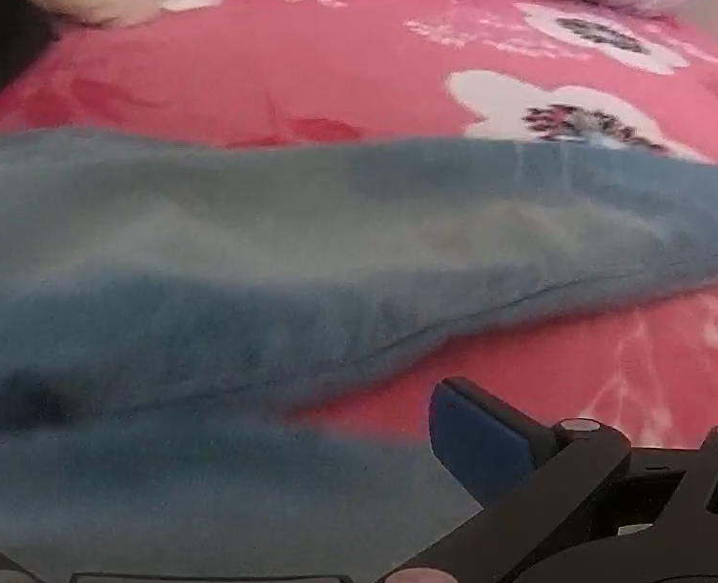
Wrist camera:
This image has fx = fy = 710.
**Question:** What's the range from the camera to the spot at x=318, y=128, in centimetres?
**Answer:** approximately 46 cm

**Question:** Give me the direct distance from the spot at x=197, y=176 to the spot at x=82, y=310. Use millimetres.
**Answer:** approximately 107 mm

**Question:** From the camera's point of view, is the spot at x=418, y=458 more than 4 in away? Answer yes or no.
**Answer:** yes

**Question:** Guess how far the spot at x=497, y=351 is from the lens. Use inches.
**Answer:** approximately 11 in

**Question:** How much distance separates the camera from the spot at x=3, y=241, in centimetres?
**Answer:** approximately 24 cm

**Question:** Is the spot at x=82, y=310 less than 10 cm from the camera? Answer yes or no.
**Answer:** no

